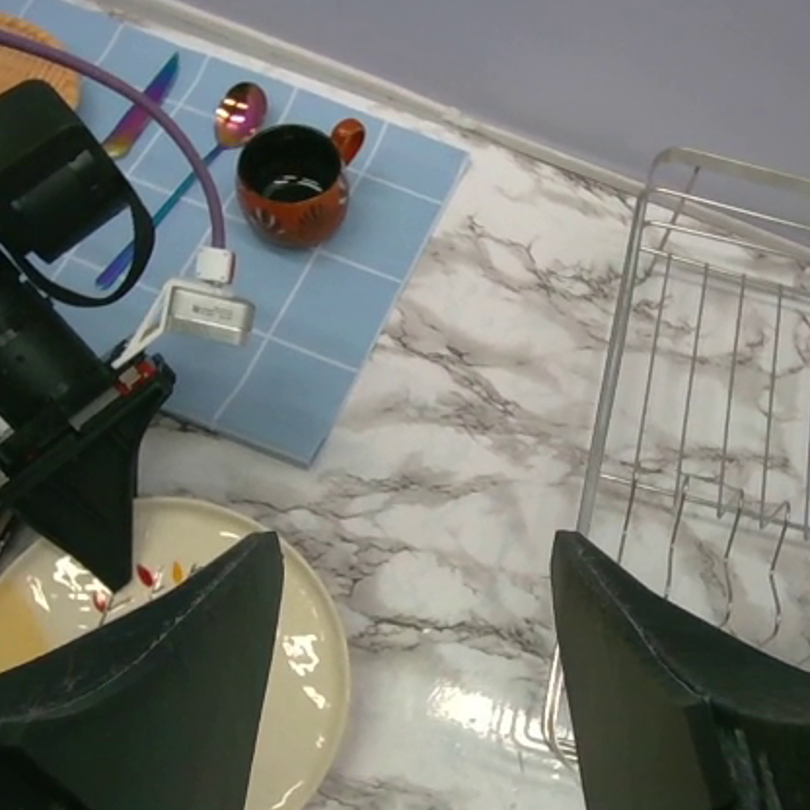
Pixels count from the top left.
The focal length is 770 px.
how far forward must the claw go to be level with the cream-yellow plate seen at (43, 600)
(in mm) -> 140 mm
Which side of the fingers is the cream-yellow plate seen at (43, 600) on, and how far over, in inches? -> left: 9.0 in
